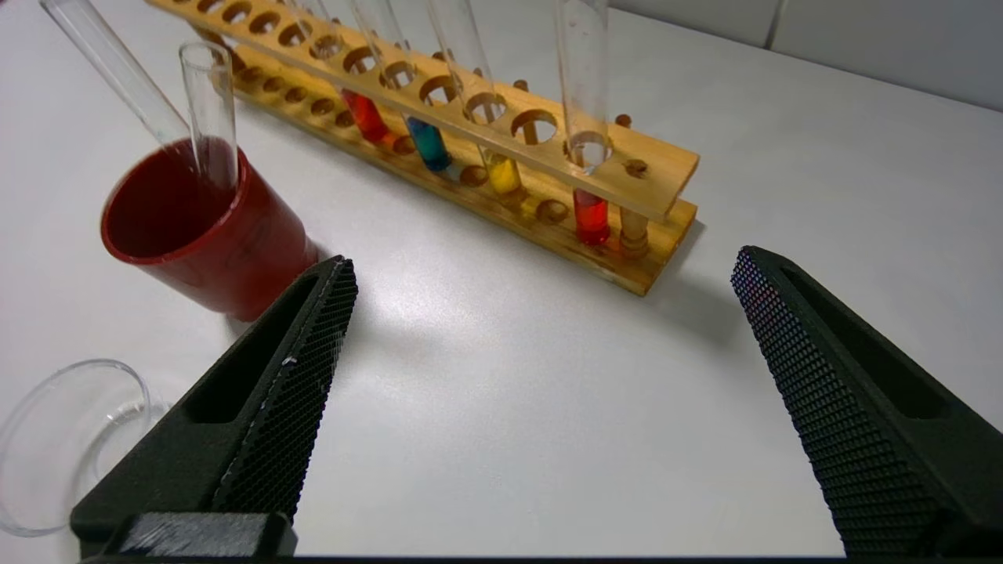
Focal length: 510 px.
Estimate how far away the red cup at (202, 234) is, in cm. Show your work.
Physical size ~ 7.1 cm
Endpoints: (157, 277), (263, 179)
Apparent size = sqrt((263 - 157)**2 + (277 - 179)**2) = 144 px
Distance = focal length * physical size / apparent size = 510 * 7.1 / 144 = 25.1 cm
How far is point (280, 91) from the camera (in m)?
0.41
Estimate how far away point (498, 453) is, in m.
0.26
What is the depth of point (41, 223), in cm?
39.9
